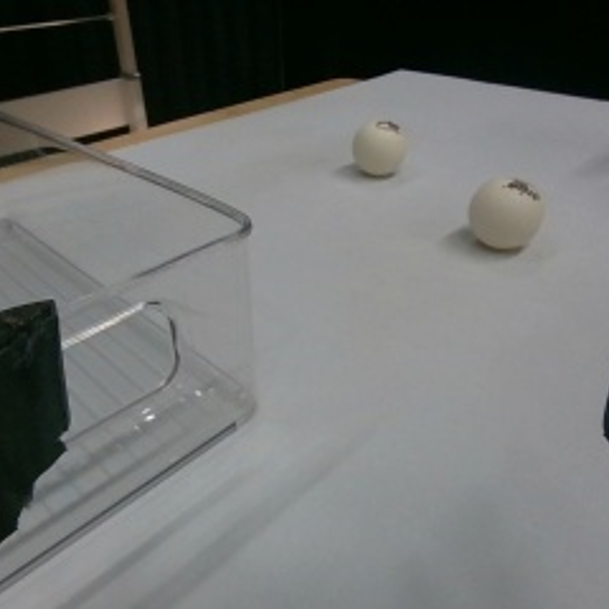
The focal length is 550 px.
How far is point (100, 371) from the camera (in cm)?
18.0
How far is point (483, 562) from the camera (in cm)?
16.3
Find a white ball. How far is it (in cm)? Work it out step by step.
Position in the image: (506, 211)
Edge pixels: (470, 213), (544, 213)
Apparent size = 544 - 470 = 74 px
True size ≈ 3.8 cm
Distance from the camera = focal length × true size / apparent size = 550 × 3.8 / 74 = 28.2 cm
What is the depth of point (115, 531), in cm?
17.3
